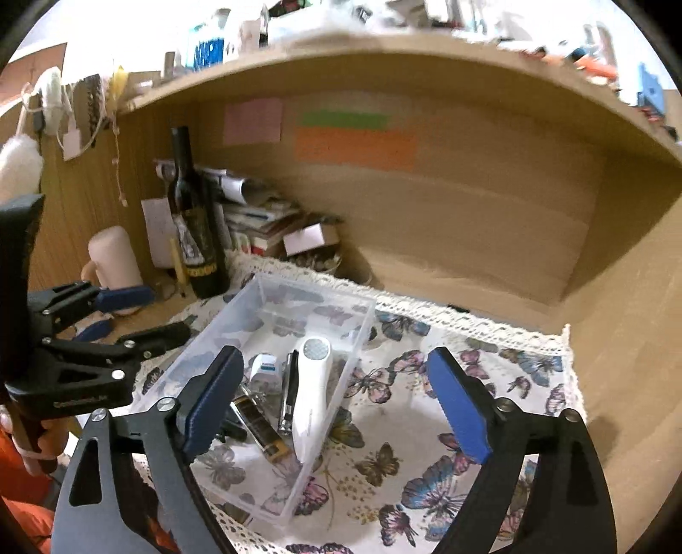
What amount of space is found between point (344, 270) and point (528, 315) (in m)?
0.36

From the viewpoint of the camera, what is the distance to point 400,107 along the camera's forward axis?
0.32 m

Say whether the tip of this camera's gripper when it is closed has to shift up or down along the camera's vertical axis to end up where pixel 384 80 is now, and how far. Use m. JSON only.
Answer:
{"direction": "up", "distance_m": 0.274}

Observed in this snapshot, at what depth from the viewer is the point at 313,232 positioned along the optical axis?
16.16 inches

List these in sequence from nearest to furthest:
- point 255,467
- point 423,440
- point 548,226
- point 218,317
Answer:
point 255,467, point 423,440, point 218,317, point 548,226

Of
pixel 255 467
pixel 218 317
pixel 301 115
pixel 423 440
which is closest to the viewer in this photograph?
pixel 255 467

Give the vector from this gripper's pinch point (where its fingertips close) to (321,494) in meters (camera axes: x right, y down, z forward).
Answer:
(-0.013, 0.155, 0.053)

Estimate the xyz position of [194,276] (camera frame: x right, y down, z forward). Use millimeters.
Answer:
(-234, -11, 398)

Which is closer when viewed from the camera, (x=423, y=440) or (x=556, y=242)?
(x=423, y=440)

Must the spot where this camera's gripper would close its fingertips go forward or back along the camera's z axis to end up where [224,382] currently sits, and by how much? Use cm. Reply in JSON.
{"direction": "back", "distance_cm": 4.0}

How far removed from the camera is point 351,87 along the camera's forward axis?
30.8 centimetres

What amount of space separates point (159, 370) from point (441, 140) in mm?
503

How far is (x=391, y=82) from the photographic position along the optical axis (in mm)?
243

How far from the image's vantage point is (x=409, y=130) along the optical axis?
0.33m

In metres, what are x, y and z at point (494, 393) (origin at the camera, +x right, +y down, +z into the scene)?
(0.204, 0.141, 0.270)

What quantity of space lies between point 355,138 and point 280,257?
0.23 metres

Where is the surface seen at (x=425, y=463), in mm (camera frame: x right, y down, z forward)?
(92, 181, 207)

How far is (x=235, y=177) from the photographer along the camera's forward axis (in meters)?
0.36

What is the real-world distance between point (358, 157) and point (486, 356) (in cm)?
36.2

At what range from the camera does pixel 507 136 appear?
0.27 meters

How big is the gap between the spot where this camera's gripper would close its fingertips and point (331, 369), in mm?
195

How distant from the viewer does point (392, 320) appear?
375 millimetres

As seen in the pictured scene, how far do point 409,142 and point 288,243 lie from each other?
0.830 feet

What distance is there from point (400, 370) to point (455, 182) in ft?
0.92

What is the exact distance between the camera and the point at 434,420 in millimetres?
250

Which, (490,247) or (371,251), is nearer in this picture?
(490,247)

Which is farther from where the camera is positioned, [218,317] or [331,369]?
[331,369]
